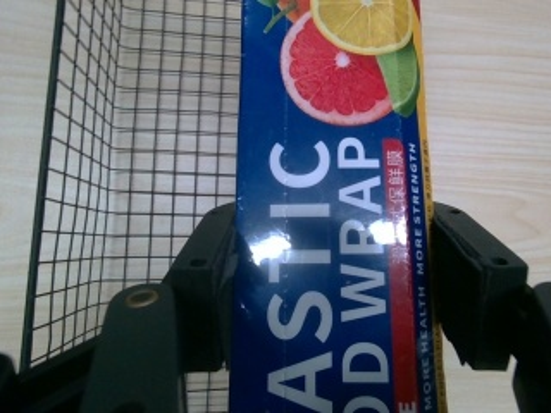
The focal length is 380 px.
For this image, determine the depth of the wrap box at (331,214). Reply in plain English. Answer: From where the picture was taken, the wrap box at (331,214) is about 7.6 cm away.
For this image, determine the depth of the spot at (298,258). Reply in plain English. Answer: From where the picture was taken, the spot at (298,258) is about 7.4 cm away.
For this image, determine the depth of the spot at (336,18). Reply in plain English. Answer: From where the picture was taken, the spot at (336,18) is about 8.7 cm away.
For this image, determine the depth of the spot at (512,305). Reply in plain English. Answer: From where the picture was taken, the spot at (512,305) is about 6.7 cm away.
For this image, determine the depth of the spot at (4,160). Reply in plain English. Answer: From where the picture was taken, the spot at (4,160) is about 22.6 cm away.
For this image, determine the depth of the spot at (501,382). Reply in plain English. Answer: From where the picture was taken, the spot at (501,382) is about 24.2 cm away.
